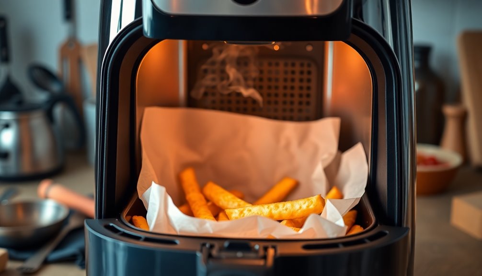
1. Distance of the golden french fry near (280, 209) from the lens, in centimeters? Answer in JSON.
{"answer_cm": 73.1}
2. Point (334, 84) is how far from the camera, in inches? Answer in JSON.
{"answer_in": 34.1}
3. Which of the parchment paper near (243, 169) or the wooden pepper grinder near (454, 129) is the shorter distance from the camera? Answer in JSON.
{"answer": "parchment paper"}
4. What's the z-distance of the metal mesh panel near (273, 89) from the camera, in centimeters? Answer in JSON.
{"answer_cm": 89.1}
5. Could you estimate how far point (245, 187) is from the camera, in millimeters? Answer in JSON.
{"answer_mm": 884}
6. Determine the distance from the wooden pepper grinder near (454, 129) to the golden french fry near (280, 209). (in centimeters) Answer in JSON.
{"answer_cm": 57.6}
